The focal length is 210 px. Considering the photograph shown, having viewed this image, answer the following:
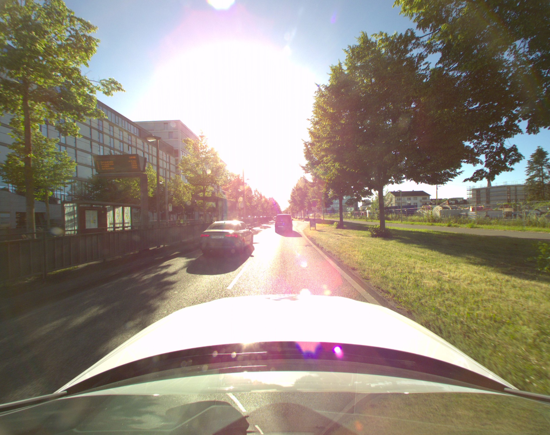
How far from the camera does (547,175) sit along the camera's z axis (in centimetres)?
5799

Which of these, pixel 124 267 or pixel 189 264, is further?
pixel 189 264

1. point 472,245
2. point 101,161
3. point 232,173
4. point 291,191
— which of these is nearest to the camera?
point 101,161

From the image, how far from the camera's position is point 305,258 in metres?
7.72

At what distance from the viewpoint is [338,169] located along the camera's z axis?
15437mm

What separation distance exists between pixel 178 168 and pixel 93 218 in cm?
1171

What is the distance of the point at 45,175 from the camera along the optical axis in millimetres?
14472

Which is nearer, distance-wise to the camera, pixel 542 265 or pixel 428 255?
pixel 542 265

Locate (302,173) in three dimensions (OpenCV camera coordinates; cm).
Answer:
(299, -532, 2566)

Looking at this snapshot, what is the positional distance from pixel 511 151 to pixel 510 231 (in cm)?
1098

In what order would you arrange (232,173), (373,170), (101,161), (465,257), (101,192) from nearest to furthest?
(465,257) < (101,161) < (373,170) < (232,173) < (101,192)

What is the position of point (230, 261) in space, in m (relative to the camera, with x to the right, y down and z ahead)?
(-1.65, 1.54, 7.06)

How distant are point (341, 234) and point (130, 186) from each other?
23.2 meters

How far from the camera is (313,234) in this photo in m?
14.7

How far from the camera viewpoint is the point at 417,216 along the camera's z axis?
1085 inches

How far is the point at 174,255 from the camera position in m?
8.03

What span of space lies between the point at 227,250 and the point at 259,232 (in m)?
12.8

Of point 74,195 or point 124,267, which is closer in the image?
point 124,267

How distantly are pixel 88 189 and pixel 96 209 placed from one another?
56.8ft

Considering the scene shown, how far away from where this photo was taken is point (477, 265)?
17.9 ft

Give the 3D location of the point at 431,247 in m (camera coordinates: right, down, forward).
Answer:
(6.30, 1.26, 8.51)

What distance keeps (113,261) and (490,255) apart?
38.5 feet

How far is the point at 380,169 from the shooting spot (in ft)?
41.9
